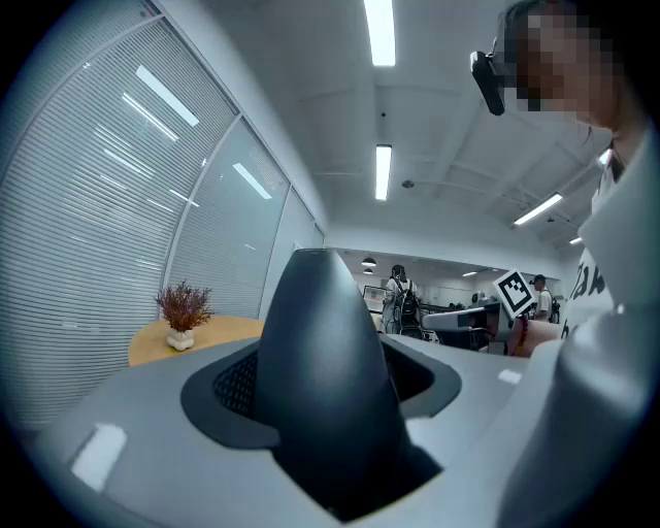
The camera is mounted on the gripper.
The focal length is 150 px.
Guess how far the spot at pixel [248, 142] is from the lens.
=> Roughly 1.12 meters.
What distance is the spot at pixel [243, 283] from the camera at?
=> The spot at pixel [243, 283] sits about 1.38 meters away.
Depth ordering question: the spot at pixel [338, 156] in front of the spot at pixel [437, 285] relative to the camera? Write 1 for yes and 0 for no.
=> 1
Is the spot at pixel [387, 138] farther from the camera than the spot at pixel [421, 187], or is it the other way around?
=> The spot at pixel [421, 187] is farther.
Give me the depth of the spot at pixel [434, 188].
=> Close to 3.02 meters.
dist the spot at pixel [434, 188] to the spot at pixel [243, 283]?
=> Somewhere around 4.17 meters.
